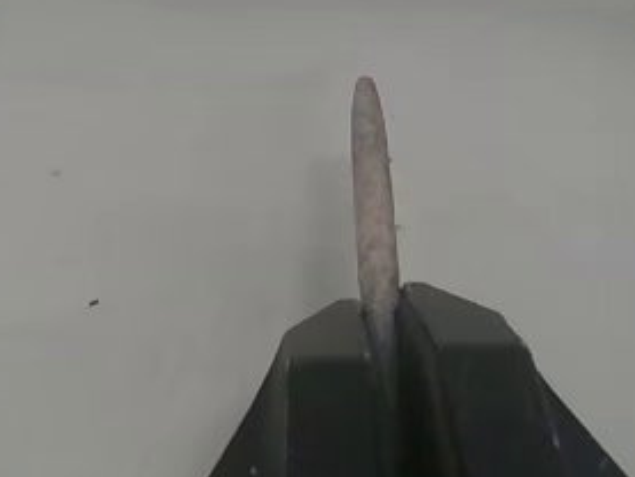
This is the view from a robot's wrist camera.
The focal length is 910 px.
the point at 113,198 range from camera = 13 cm
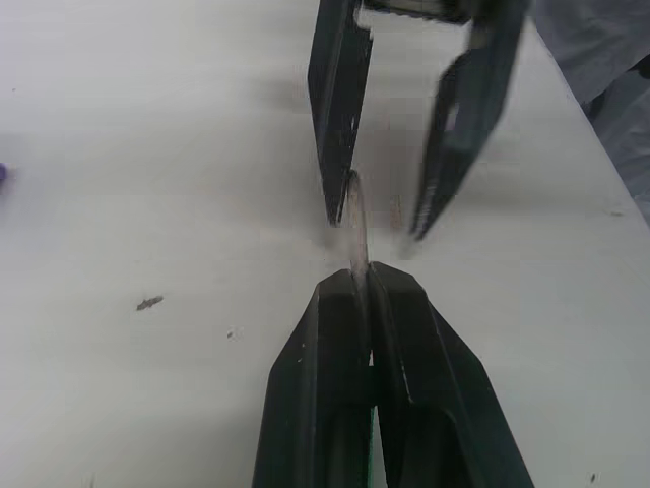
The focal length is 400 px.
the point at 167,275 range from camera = 12 cm
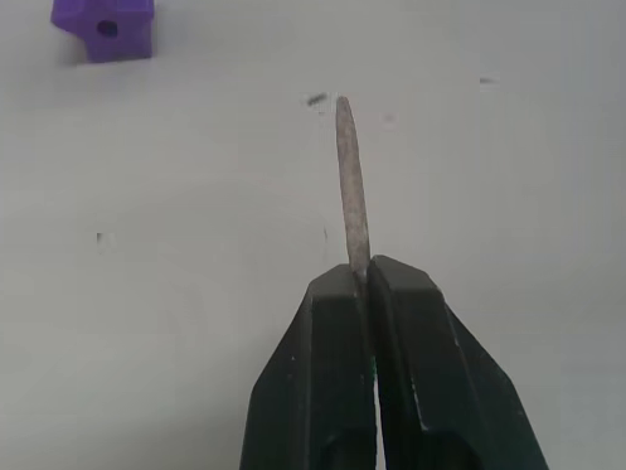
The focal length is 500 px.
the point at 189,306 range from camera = 14 cm
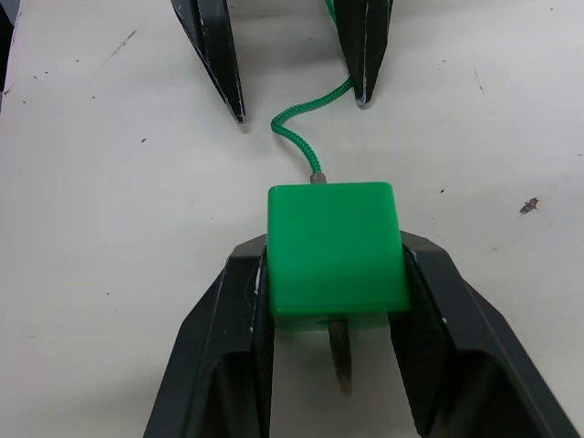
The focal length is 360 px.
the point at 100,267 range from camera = 10 cm
